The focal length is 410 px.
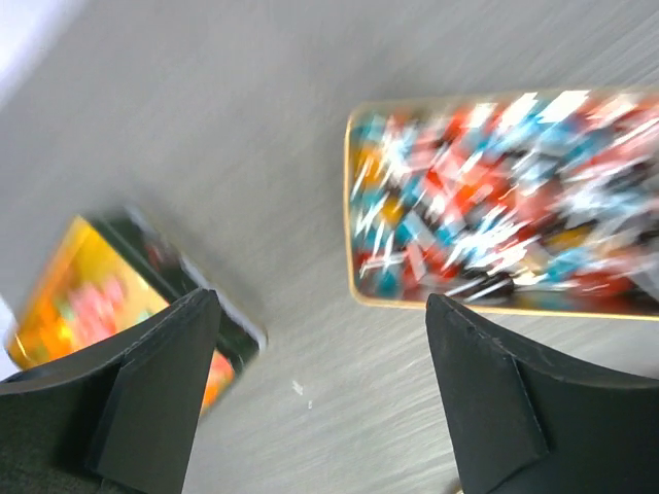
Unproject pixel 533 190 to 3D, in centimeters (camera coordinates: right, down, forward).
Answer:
(13.7, -3.9, 27.0)

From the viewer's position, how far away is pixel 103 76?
345mm

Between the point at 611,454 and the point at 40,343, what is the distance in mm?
454

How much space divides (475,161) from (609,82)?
88 mm

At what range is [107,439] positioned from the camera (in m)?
0.074

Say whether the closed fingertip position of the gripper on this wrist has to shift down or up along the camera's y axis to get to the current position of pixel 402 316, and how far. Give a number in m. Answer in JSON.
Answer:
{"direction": "down", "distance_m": 0.034}

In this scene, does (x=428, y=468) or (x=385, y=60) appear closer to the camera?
(x=385, y=60)

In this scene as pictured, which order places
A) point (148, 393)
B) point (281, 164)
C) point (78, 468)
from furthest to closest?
point (281, 164)
point (148, 393)
point (78, 468)

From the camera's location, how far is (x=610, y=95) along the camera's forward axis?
9.20 inches

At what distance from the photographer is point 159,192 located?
35.1 centimetres

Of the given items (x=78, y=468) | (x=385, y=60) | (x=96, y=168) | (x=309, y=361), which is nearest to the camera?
(x=78, y=468)

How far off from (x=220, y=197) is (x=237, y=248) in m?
0.045

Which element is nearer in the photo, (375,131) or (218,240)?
(375,131)

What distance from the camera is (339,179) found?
30.5cm

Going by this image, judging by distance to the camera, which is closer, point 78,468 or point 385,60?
point 78,468

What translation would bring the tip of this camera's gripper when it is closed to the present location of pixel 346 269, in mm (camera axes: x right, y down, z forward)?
(16, -3, 168)

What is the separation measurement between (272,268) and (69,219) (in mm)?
212

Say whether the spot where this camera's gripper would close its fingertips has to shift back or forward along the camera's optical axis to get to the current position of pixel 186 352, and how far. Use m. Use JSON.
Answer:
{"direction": "back", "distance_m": 0.035}

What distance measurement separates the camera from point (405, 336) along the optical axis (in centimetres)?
31.4

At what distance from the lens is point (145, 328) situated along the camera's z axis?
0.333ft

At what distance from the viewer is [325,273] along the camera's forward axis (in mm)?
322

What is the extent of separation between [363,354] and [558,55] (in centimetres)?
24.8

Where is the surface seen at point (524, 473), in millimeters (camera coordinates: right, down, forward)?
(37, 43, 77)

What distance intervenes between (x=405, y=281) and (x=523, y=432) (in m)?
0.231

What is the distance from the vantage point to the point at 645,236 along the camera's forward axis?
0.843 feet

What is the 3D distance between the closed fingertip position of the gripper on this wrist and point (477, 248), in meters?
0.176

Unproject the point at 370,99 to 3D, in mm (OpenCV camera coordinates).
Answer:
(28, -107, 288)
